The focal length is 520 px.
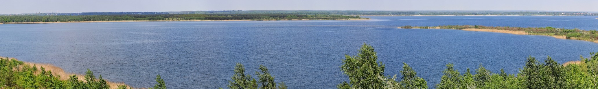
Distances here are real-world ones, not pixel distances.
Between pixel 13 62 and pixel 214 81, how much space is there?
22.2 meters

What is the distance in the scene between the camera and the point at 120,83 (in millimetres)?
46625

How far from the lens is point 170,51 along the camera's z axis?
76.8 m

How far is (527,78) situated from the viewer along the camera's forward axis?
1159 inches

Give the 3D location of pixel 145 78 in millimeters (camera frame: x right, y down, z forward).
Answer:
(-14626, 3237, 50115)

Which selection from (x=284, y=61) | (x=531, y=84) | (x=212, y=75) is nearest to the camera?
(x=531, y=84)

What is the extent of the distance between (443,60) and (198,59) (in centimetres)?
2999

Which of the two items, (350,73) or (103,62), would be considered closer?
(350,73)

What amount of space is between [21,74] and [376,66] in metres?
30.9

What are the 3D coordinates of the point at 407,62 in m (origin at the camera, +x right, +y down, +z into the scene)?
(12.46, 2.09, 59.06)

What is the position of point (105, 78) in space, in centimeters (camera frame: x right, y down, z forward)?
(-1835, 327, 4988)

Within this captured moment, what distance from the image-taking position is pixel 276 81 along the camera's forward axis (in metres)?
46.5

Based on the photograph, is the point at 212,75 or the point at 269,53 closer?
the point at 212,75

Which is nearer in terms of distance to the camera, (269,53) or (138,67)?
(138,67)

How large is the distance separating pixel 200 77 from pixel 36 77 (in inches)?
548

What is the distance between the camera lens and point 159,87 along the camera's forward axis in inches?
1510

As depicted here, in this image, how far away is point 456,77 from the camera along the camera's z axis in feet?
110

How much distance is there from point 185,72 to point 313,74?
13359 mm

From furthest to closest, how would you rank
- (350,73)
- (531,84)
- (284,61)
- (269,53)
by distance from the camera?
1. (269,53)
2. (284,61)
3. (531,84)
4. (350,73)

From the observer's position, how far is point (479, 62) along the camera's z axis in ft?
195

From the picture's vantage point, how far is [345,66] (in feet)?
78.3

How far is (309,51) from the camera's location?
75.3m

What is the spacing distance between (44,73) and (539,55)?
58.9m
